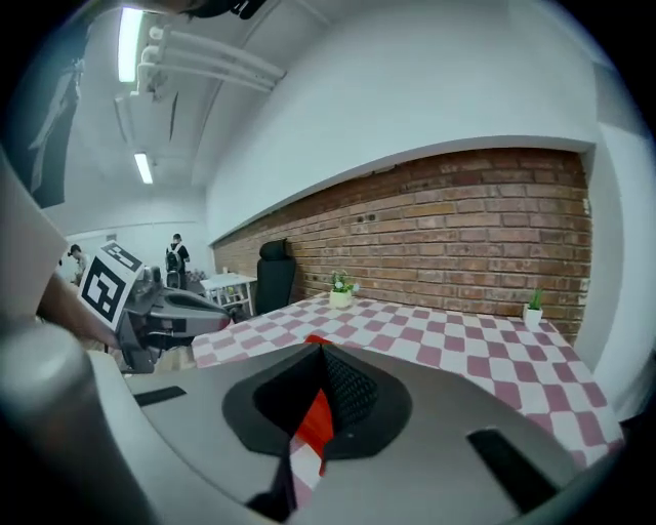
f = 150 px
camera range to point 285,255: 1175 mm.
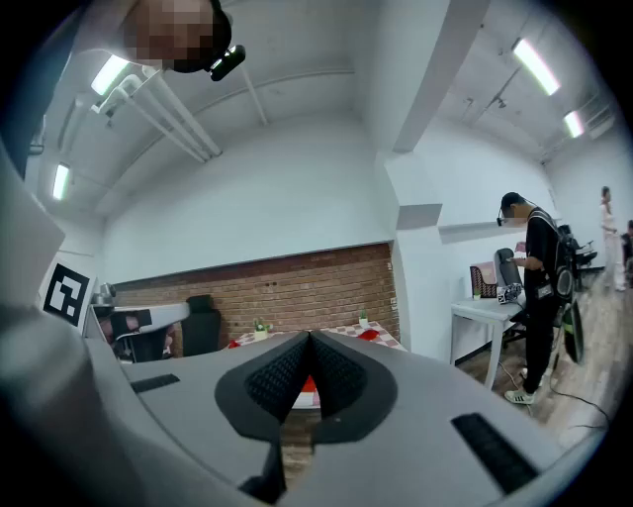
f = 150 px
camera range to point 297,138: 1345 mm.
